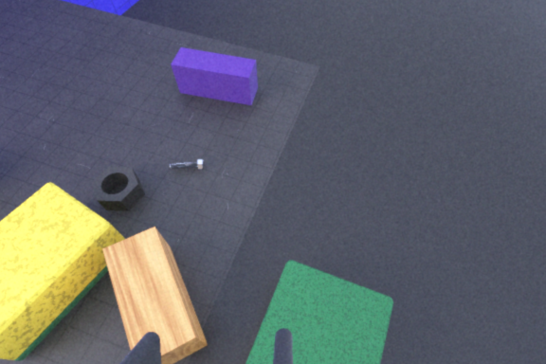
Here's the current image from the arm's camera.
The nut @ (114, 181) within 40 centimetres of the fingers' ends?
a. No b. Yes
b
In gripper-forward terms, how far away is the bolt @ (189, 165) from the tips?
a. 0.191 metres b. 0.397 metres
a
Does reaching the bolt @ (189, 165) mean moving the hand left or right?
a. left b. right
a
